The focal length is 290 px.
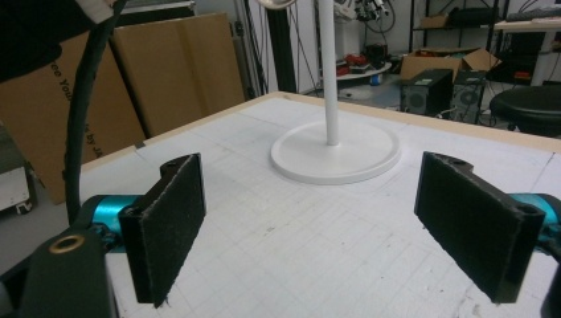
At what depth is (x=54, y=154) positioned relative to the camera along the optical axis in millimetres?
1538

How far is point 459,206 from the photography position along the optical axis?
7.9cm

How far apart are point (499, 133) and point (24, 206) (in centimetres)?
228.5

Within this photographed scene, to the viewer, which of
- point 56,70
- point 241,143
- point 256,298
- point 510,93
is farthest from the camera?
point 56,70

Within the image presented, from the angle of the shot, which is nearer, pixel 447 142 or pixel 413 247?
pixel 413 247

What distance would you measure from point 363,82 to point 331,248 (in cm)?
308.7

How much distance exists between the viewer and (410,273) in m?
0.254

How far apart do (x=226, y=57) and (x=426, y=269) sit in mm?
2024

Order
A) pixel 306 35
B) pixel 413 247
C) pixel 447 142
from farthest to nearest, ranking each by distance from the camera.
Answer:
pixel 306 35 > pixel 447 142 > pixel 413 247

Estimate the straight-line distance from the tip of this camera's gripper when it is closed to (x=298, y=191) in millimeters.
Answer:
280

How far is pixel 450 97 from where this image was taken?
5.881ft

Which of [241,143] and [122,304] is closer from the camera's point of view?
[122,304]

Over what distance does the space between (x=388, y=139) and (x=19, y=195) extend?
2224 millimetres

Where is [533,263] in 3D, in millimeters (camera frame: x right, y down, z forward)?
(217, 89, 245)

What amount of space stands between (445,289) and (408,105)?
1.666m

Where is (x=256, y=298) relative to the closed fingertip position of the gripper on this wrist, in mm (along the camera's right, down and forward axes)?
(-31, 118, 142)

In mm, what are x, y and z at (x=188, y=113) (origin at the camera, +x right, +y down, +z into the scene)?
(-619, -304, 1935)

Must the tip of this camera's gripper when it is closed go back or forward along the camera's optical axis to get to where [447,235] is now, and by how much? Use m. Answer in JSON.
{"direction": "back", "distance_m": 0.028}

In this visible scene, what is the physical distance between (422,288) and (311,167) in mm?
215

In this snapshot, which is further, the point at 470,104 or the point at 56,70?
the point at 470,104

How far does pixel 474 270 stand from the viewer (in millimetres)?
74

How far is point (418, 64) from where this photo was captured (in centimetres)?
255.5

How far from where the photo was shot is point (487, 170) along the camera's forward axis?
1.205 feet

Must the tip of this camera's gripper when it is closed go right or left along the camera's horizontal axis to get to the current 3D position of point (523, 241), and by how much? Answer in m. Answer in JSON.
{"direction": "right", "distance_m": 0.043}

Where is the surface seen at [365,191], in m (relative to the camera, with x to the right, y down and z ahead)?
(0.109, 0.042, 0.367)

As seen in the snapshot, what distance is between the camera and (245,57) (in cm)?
225.5

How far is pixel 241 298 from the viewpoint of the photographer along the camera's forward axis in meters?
0.257
